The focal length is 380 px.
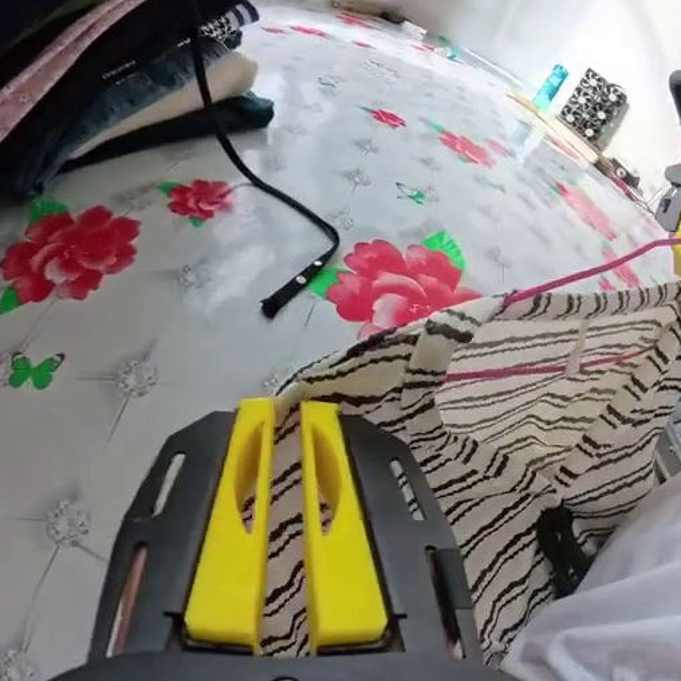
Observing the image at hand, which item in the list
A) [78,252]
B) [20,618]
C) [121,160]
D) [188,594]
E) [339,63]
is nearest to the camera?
[188,594]

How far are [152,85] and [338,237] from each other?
0.310m

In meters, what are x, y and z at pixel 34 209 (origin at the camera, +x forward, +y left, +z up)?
(0.350, 0.359, 0.176)

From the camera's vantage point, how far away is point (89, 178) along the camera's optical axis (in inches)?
15.80

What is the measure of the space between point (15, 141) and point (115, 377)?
0.966 ft

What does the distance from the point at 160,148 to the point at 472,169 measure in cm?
58.3

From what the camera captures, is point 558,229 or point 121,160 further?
point 558,229

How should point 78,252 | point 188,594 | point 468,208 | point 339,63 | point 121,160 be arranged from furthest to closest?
1. point 339,63
2. point 468,208
3. point 121,160
4. point 78,252
5. point 188,594

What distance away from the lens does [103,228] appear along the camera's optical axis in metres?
0.363

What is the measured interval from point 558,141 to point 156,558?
176.7cm

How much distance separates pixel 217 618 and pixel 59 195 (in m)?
0.515

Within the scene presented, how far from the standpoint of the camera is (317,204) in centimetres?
48.2

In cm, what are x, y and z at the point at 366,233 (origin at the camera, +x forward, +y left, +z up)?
(47.7, -3.5, 13.6)

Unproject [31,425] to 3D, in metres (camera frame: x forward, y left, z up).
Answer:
(0.231, 0.247, -0.060)

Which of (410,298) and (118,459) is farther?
(410,298)

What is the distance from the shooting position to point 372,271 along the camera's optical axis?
1.441 ft

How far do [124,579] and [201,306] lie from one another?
312mm

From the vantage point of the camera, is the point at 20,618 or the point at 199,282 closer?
the point at 20,618

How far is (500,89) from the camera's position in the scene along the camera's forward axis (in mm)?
1478

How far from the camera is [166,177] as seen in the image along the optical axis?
0.438 meters

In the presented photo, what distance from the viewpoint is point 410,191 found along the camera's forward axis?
1.900 ft

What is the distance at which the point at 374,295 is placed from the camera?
0.418 m

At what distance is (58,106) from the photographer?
0.288 metres
